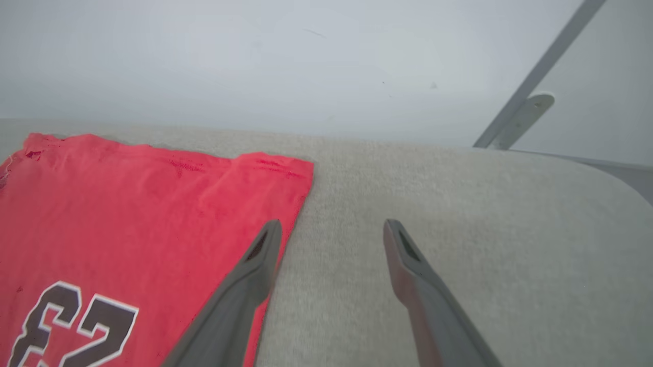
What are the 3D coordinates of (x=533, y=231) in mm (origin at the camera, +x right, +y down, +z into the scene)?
(188, 44, 222)

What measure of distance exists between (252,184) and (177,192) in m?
0.083

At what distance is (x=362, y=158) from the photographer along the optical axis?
269 mm

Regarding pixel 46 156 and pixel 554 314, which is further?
pixel 46 156

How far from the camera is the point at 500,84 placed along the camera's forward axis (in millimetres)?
333

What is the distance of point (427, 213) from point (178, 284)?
23.5cm

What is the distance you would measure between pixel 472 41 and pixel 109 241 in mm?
438

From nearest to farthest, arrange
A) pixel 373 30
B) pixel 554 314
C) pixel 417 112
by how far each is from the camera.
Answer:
1. pixel 554 314
2. pixel 373 30
3. pixel 417 112

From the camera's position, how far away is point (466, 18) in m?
0.255

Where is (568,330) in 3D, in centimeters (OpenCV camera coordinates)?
(19.5, 11.9, 19.2)

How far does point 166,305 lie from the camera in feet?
0.705

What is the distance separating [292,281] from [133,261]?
154mm

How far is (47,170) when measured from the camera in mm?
287

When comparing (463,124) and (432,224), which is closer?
(432,224)

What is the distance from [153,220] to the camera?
251 millimetres

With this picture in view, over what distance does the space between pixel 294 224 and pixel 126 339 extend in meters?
0.168

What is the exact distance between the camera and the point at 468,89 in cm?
34.2

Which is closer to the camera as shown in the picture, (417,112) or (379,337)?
(379,337)

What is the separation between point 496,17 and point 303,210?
28.0cm

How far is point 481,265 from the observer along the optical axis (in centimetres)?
21.5

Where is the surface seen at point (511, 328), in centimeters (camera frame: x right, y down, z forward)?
(14.9, 11.6, 19.5)

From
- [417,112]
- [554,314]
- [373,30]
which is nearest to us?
[554,314]

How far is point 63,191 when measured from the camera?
273 millimetres
